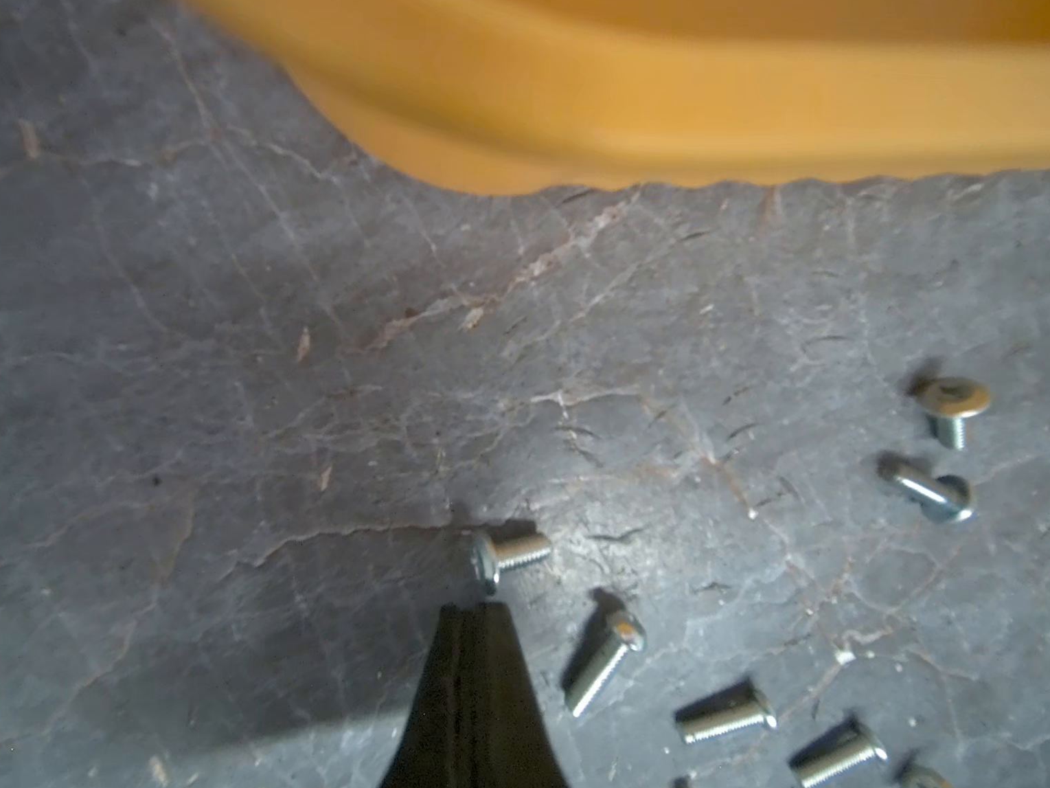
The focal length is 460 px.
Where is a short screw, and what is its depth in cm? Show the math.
Pixel: (748, 714)
Edge pixels: (677, 724), (771, 707)
Size in the image = √((771 - 677)² + (724 - 707)²) = 96 px
Physical size ≈ 2.2 cm
Depth = focal length × physical size / size in the image = 460 × 2.2 / 96 = 10.5 cm
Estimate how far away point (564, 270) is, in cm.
9.3
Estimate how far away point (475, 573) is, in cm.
9.8
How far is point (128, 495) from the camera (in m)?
0.085
